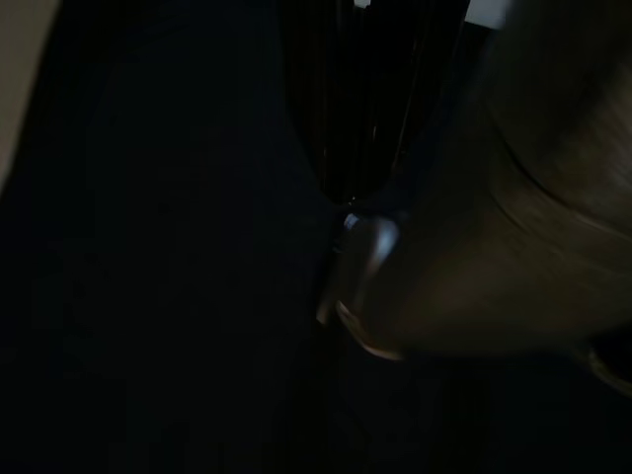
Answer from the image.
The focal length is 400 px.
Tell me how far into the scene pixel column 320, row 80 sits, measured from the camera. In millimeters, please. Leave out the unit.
69
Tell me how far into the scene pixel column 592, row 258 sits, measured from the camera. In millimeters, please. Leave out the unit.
75
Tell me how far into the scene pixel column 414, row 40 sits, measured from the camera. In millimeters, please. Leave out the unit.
62
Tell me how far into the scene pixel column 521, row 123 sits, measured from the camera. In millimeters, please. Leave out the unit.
64
